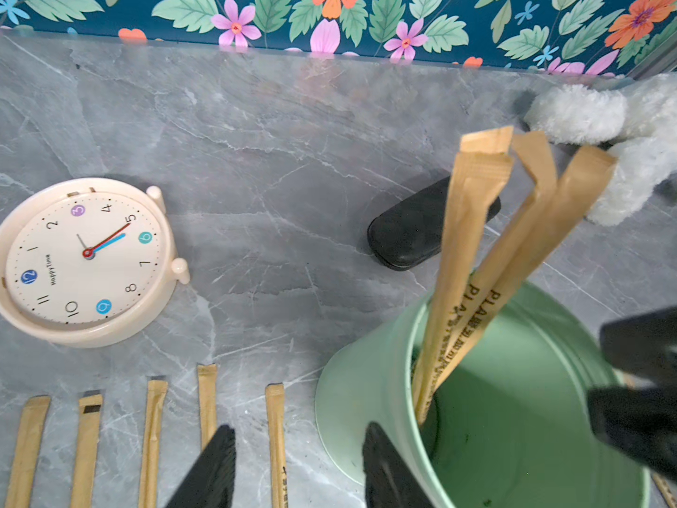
How close are the fingertips to the clock at <85, 267>, distance-wise? In inches, please. Use a full sentence.
The clock at <85, 267> sits 8.8 inches from the gripper's fingertips.
